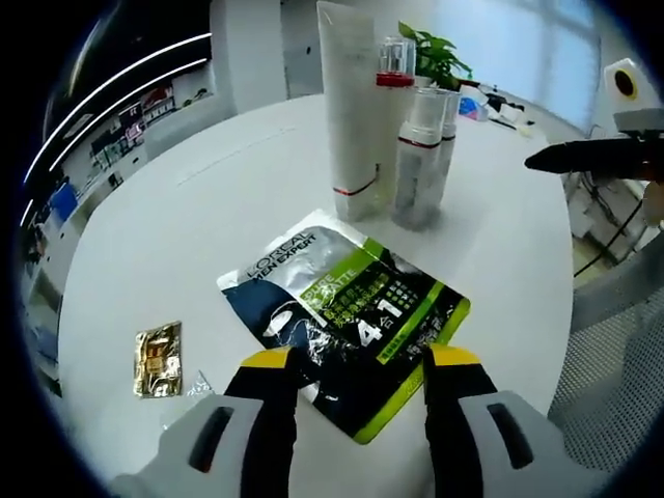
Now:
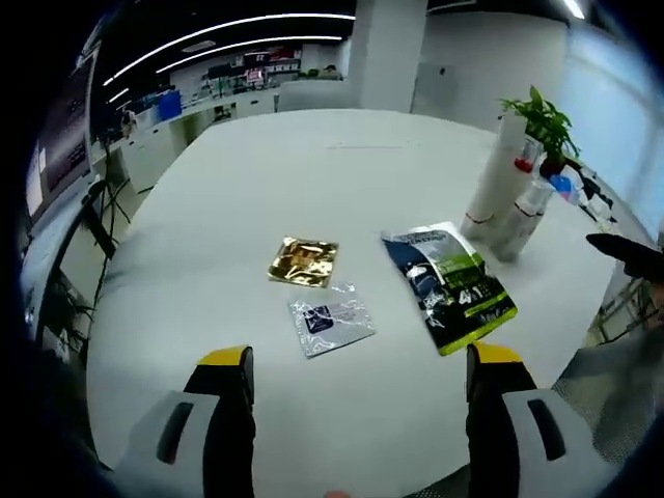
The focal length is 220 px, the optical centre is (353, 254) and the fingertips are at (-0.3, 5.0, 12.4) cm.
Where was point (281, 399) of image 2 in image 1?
out of view
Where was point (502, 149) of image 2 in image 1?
[341, 63]
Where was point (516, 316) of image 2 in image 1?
[470, 312]
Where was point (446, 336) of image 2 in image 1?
[359, 411]
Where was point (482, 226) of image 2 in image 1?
[369, 192]
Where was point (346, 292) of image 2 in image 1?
[200, 393]
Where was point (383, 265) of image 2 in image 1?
[234, 330]
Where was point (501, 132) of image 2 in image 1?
[329, 37]
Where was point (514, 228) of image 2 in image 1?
[414, 176]
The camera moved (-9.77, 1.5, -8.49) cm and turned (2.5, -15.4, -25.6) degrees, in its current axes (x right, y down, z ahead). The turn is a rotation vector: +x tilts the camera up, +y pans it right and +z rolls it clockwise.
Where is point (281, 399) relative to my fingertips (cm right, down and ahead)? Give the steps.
Match in image 1: out of view, so can't triangulate
Estimated depth ≈ 13.5 cm
Right of the camera ≈ -5.5 cm
Down from the camera ≈ 11.1 cm
Offset = (right, down, depth) - fingertips = (-5.5, 11.1, 13.5) - (-0.3, 5.0, 12.4) = (-5.2, 6.1, 1.1) cm
Between the fingers? no
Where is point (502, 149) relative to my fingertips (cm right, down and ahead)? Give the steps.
Match in image 1: (341, 63)
Lens distortion: large, but it has little effect on this depth
Corrected for the turn = (341, 63) rotated by (-2.5, 15.4, 25.6) degrees = (484, 93)
Shift in y = 93 - 149 = -56 px
Pixels from centre = 93 - 254 = -161 px
Depth = (focal length · move down - pixels from centre · move ahead) / shift = (220 · 1.5 - (-161) · (-8.49)) / (-56) = (330 - 1366.89) / (-56) = -1036.89 / (-56) = 18.5 cm
Right of the camera ≈ 16.9 cm
Down from the camera ≈ -11.8 cm
Offset = (right, down, depth) - fingertips = (16.9, -11.8, 18.5) - (-0.3, 5.0, 12.4) = (17.2, -16.8, 6.1) cm
Between the fingers? no
